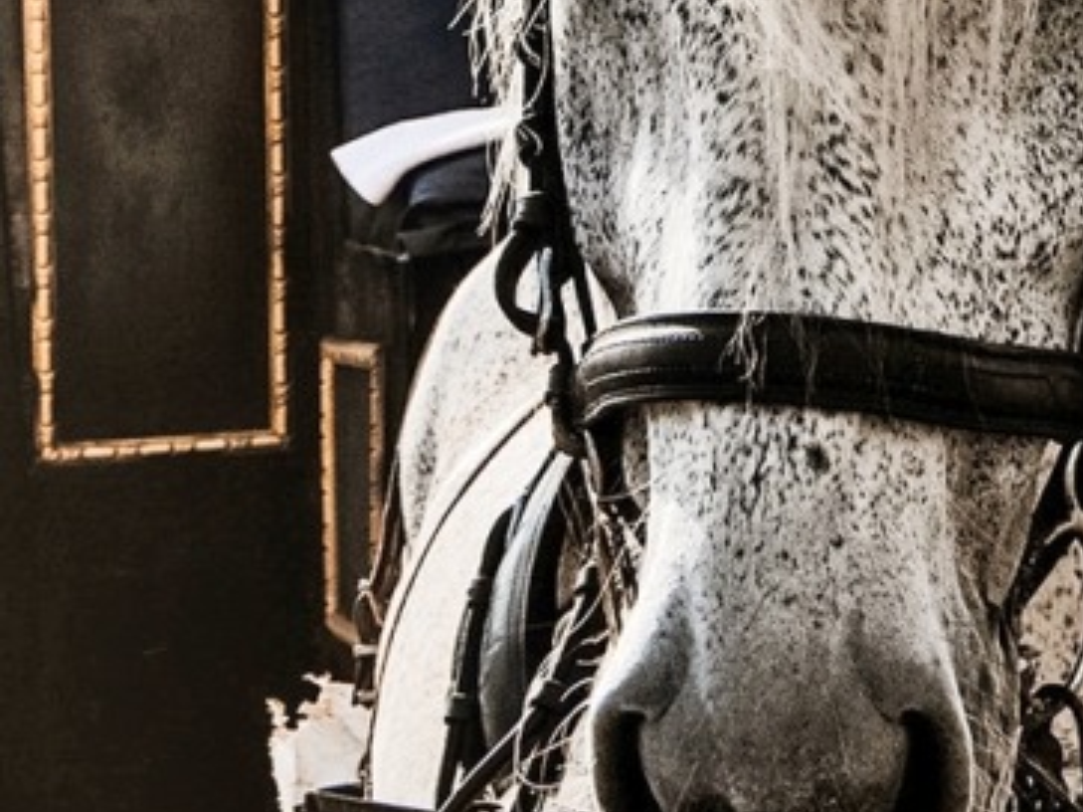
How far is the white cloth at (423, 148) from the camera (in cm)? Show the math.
Edges: (346, 183), (500, 107)
Real size ≈ 9.7 cm
Size in the image = √((500 − 346)² + (183 − 107)²) = 172 px
Focal length ≈ 6890 px
Distance from the camera = focal length × real size / size in the image = 6890 × 9.7 / 172 = 388.6 cm
